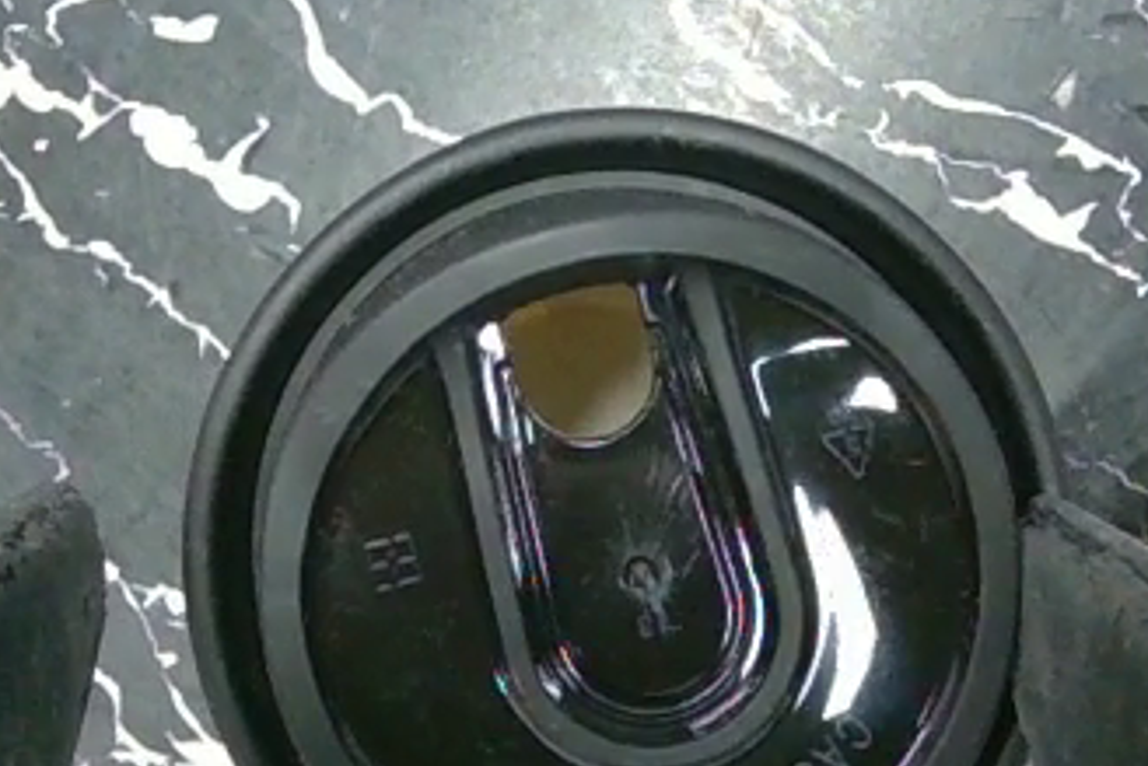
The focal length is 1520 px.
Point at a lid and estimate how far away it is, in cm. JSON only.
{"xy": [624, 445], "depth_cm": 14.1}
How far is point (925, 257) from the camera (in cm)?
14.2
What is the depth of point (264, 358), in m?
0.144
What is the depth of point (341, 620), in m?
0.140
